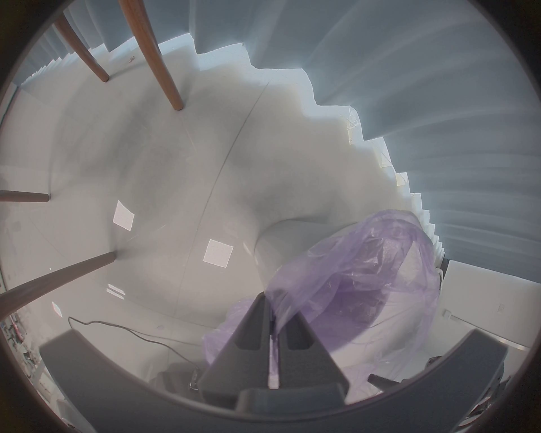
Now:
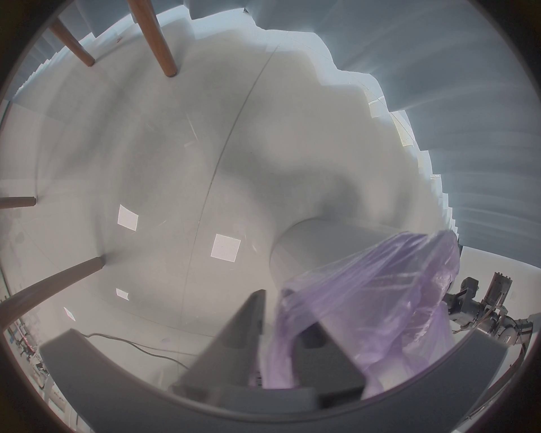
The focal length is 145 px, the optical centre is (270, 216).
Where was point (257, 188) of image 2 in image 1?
[242, 207]
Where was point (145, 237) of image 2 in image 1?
[153, 239]
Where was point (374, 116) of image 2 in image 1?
[351, 142]
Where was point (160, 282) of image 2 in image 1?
[162, 275]
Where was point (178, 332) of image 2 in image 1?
[172, 320]
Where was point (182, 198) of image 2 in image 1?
[185, 211]
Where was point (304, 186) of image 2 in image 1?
[279, 206]
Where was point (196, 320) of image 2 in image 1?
[188, 309]
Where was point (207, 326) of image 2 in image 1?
[197, 314]
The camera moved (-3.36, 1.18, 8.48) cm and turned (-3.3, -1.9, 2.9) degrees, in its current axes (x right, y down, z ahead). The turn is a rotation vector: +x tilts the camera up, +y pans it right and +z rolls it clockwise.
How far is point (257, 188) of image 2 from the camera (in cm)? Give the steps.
In image 1: (242, 207)
Lens distortion: small
With the camera's turn undone = (242, 207) rotated by (3.3, 1.9, -2.9) degrees = (246, 200)
Disparity in y = 200 - 188 = 12 px
Pixels from centre = 200 - 216 = -16 px
Depth = (focal length * move down - pixels from centre * move ahead) / disparity = (145 * 1.18 - (-16) * 8.48) / 12 = (171.1 - (-135.68)) / 12 = 306.78 / 12 = 25.6 cm
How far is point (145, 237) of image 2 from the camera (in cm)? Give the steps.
In image 1: (153, 239)
Lens distortion: too large to triangulate
Depth by eye ≈ 22.2 cm
